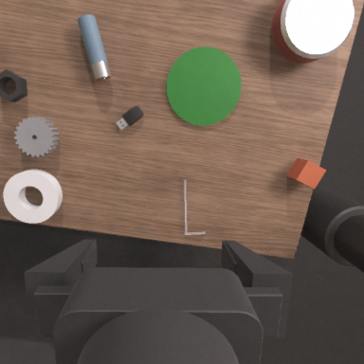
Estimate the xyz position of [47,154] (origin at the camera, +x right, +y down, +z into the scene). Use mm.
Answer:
(-180, -36, 361)

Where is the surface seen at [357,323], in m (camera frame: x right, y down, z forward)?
(0.822, 0.666, 1.370)

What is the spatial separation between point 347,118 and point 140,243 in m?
0.98

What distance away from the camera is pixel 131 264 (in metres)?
1.00

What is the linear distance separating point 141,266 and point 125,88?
78.0 cm

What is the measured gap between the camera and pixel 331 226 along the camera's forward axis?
0.40 metres

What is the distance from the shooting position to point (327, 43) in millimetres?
333

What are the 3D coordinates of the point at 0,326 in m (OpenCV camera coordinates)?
(-0.418, 0.334, 0.613)

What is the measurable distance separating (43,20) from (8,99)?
0.10 metres

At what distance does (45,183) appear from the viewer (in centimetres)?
35.0

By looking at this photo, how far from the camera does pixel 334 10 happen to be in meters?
0.33

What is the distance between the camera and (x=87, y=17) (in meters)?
0.31

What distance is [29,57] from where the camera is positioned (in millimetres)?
335

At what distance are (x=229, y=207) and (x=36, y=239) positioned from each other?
0.92m

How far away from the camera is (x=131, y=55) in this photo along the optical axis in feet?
1.14

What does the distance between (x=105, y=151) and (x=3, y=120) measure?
0.14 m

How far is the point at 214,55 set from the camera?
353mm
